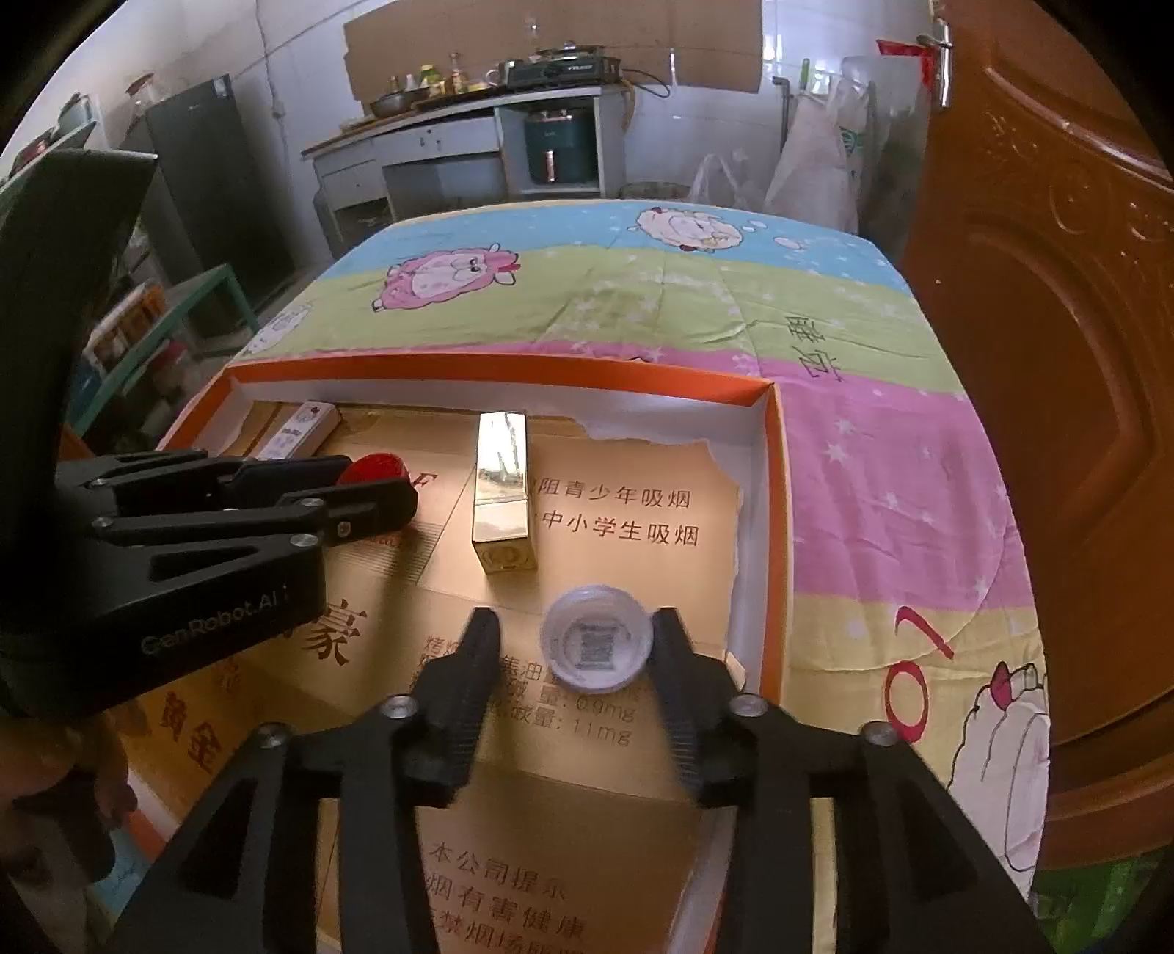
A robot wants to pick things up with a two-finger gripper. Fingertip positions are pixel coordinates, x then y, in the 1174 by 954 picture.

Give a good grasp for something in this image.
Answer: [[452, 492], [564, 475]]

